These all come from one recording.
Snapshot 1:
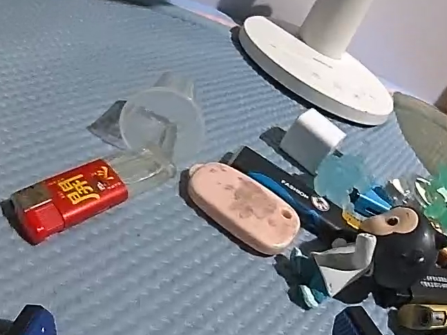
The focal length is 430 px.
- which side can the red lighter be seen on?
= left
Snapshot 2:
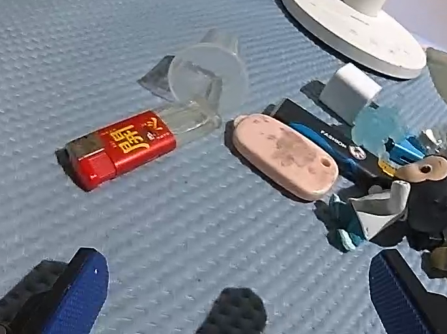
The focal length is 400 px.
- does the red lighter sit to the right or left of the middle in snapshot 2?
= left
